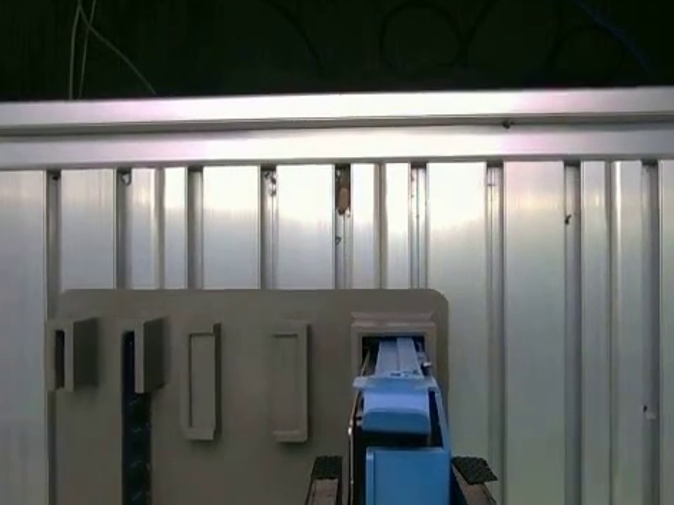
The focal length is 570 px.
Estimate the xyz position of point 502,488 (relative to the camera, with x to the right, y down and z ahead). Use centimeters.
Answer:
(8.7, 12.3, 29.0)

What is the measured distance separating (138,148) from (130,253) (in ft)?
0.189

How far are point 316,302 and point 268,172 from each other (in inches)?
3.01

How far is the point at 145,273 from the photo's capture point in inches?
12.21

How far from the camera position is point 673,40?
1.077 m

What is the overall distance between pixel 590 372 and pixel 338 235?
0.150 m

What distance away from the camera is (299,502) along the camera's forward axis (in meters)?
0.291

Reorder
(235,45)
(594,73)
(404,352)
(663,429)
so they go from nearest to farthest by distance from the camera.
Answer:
(404,352)
(663,429)
(594,73)
(235,45)

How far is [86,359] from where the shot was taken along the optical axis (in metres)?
0.293

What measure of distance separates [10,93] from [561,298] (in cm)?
127.5

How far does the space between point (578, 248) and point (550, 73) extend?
0.922 metres

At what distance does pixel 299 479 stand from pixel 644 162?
9.59 inches

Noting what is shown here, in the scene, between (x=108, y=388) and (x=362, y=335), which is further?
(x=108, y=388)

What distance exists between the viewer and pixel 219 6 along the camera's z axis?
1.167m

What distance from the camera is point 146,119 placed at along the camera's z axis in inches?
12.24

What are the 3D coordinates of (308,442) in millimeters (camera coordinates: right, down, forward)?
(-15, 98, 290)

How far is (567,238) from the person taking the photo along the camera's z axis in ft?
0.965

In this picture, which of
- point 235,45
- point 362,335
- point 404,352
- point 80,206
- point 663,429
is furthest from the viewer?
point 235,45

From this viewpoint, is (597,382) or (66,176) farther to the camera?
(66,176)

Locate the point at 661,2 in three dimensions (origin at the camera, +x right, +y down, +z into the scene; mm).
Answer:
(634, -489, 1080)

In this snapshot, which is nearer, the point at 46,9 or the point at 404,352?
the point at 404,352

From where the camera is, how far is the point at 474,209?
296mm

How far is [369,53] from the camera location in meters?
1.131
